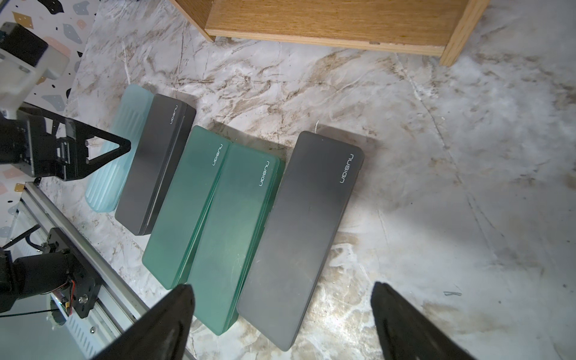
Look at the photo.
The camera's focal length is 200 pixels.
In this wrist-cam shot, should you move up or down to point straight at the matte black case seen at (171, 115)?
up
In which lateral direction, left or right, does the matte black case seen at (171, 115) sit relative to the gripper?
left
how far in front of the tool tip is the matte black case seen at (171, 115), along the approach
239 mm
